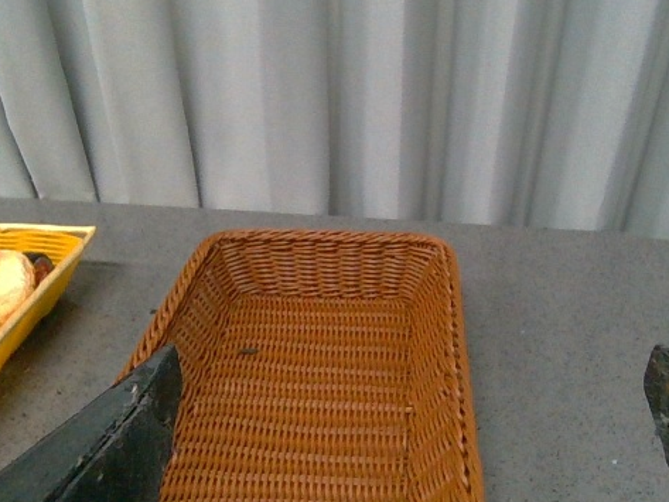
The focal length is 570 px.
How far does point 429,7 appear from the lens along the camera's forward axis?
60.0 centimetres

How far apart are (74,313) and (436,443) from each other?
0.39 metres

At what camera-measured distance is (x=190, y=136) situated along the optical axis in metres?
0.71

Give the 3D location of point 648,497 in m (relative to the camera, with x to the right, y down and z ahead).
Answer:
(0.215, 0.169, 0.380)

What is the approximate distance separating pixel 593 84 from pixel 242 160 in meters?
0.42

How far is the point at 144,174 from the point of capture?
28.63 inches

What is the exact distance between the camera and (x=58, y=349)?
1.718 ft

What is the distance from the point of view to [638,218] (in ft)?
2.31

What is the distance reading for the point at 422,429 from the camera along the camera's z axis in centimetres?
40.3

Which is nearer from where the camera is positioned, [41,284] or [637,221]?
[41,284]

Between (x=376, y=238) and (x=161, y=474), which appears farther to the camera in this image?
(x=376, y=238)

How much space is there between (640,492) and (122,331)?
0.45 meters

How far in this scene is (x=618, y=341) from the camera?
1.685ft

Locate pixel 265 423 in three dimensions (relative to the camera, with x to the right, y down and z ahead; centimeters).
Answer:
(-5.1, 12.9, 42.6)

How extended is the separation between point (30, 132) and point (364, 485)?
1.943ft

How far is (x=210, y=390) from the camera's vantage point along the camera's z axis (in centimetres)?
45.6

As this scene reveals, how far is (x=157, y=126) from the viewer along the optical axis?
26.78 inches

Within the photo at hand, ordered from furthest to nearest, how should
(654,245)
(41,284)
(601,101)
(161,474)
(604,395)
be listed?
(654,245) > (601,101) > (41,284) > (604,395) > (161,474)

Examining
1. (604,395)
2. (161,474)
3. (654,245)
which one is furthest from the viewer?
(654,245)

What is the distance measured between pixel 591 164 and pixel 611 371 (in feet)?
0.91

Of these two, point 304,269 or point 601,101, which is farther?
point 601,101

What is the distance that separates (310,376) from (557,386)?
0.679 feet

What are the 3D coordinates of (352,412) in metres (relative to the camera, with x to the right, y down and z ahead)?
(0.014, 0.123, 0.433)
